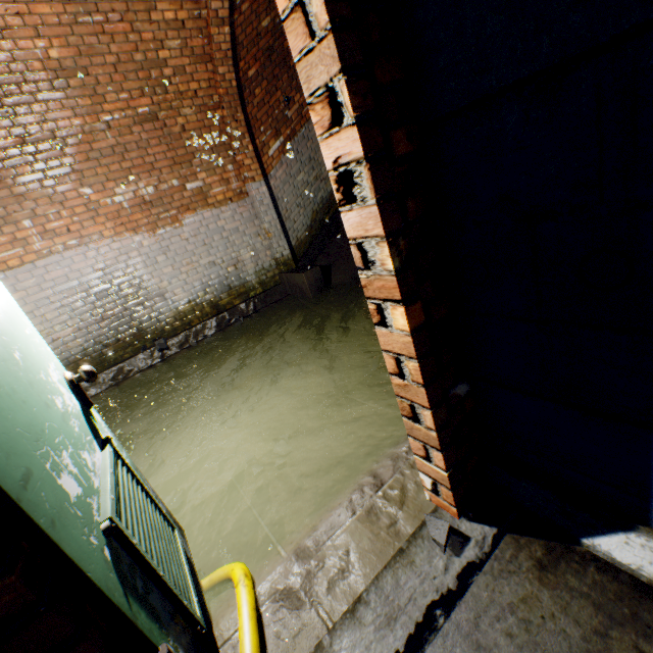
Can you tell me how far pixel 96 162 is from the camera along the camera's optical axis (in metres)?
4.29

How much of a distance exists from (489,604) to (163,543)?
4.23 feet

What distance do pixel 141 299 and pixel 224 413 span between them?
2.34 meters

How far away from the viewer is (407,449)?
1925mm

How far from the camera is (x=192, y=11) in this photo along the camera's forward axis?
4012 millimetres

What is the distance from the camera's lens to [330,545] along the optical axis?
5.12 feet

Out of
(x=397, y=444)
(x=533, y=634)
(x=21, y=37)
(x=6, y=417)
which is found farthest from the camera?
(x=21, y=37)

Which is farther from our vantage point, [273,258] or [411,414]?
[273,258]

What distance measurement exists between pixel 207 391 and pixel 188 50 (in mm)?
4462

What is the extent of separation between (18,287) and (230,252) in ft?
9.07

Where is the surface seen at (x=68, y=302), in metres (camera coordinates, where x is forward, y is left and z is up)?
(4.42, 3.49, 0.32)

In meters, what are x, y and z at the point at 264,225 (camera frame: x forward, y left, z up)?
(5.66, 1.07, 1.74)

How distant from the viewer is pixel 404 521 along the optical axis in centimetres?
154

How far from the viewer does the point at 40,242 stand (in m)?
4.15

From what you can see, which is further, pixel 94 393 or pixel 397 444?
pixel 94 393

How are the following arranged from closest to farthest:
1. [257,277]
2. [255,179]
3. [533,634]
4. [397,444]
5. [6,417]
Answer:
[6,417], [533,634], [397,444], [255,179], [257,277]

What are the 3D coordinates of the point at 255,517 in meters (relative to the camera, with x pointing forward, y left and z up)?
(2.21, 0.48, -1.29)

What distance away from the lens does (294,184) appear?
6.04m

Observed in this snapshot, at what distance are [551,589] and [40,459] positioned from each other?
1.69m

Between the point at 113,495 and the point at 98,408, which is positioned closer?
the point at 113,495

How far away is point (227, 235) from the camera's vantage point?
18.0 feet

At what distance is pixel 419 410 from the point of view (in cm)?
129

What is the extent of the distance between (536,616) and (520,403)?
715mm
